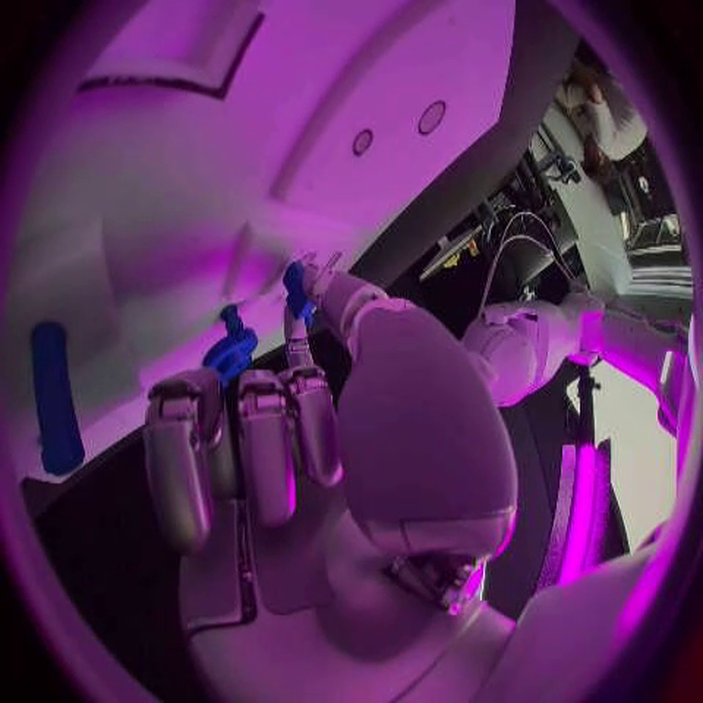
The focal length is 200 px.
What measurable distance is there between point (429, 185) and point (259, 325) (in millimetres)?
220

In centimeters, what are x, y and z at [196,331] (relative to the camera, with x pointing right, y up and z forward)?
(-11.2, 1.2, 12.4)

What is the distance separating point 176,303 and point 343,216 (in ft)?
0.39

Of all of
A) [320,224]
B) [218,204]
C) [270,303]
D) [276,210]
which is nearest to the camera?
[218,204]

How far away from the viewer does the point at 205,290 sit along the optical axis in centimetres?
10.0

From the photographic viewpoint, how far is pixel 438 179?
0.17 meters

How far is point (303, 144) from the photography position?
0.07m

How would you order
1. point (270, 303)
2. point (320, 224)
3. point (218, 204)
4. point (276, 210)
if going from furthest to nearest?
point (270, 303), point (320, 224), point (276, 210), point (218, 204)

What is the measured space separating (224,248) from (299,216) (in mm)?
44

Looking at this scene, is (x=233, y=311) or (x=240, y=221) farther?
(x=233, y=311)

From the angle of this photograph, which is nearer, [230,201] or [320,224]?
[230,201]

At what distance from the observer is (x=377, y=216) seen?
162mm

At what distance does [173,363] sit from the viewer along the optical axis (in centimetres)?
12.7

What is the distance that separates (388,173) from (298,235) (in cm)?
7.2

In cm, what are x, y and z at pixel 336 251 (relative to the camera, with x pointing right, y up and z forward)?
(-0.9, 7.1, 16.7)

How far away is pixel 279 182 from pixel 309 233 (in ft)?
0.15

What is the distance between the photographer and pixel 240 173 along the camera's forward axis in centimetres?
6.1

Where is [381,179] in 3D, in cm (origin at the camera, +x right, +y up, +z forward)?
(2.4, 9.5, 11.6)

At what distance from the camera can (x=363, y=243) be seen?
199mm

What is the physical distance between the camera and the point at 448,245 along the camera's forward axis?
1.26 meters

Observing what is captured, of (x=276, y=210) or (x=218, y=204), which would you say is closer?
(x=218, y=204)

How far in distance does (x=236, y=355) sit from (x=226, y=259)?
10.4 cm

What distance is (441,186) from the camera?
0.617ft
